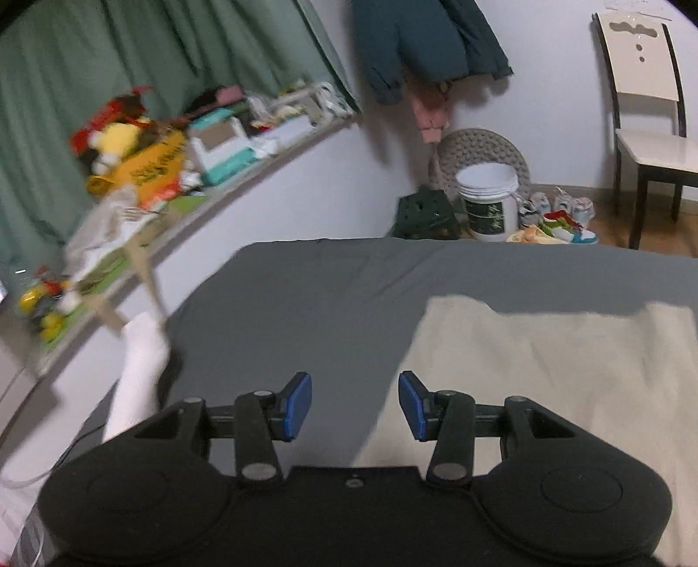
* **the point at (369,319) behind the point at (590,387) (depth):** 19.2 cm.
* **estimated depth of the point at (231,70):** 103.3 cm.
* **the point at (423,191) distance from viewpoint:** 122.8 cm.
* **the point at (570,390) observed depth:** 25.1 cm.
* **the point at (519,140) z distance from camera:** 118.6 cm.
* **estimated depth of the point at (439,290):** 42.8 cm.
